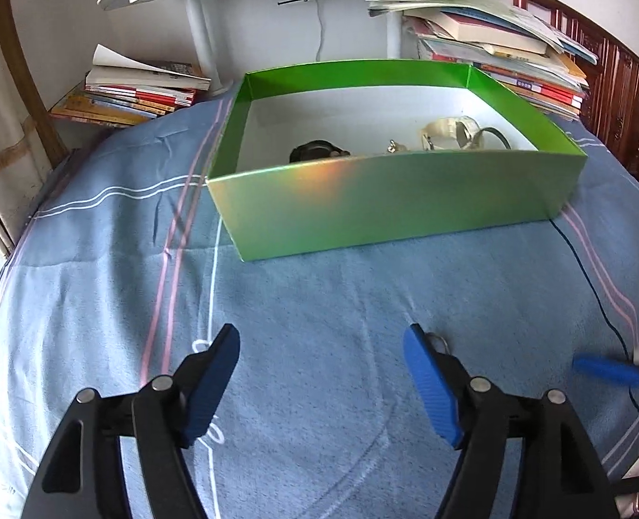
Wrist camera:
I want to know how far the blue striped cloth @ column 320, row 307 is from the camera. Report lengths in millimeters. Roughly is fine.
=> 172
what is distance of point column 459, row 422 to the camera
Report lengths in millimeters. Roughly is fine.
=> 61
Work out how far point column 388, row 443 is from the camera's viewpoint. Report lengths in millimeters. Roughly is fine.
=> 121
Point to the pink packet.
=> pink packet not visible
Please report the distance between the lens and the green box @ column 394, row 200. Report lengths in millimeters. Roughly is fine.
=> 162
